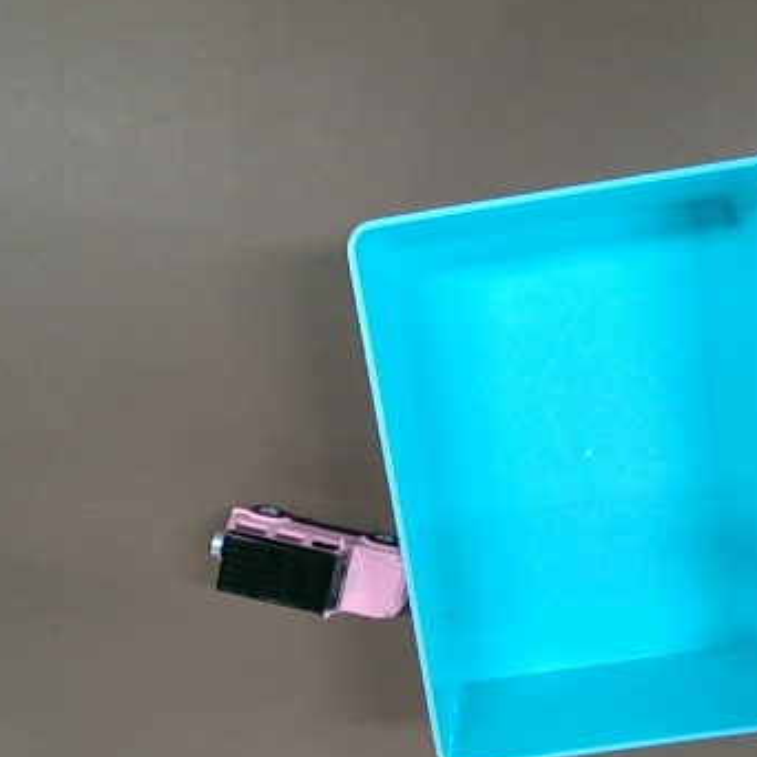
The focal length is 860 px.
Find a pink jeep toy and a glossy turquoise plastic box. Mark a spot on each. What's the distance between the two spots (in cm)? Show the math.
Pink jeep toy: pixel (291, 561), depth ≈ 54.6 cm
Glossy turquoise plastic box: pixel (596, 357), depth ≈ 55.5 cm
Gap in the image plane ≈ 23.6 cm
Depth gap = 55.5 - 54.6 = 0.9 cm
Straight-line distance = √(gap in the image plane² + depth gap²) = √(23.6² + 0.9²) = 23.6 cm
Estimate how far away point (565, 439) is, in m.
0.57
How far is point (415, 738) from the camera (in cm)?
62.3
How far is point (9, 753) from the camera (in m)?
0.63
